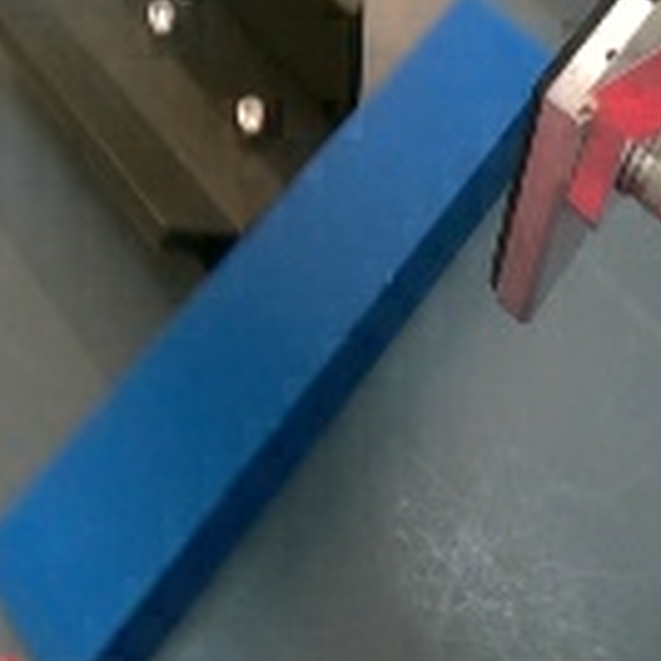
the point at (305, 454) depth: 23.7 cm
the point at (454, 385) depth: 24.7 cm
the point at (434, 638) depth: 22.0 cm
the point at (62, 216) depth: 26.6 cm
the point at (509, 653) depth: 21.9 cm
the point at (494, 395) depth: 24.5 cm
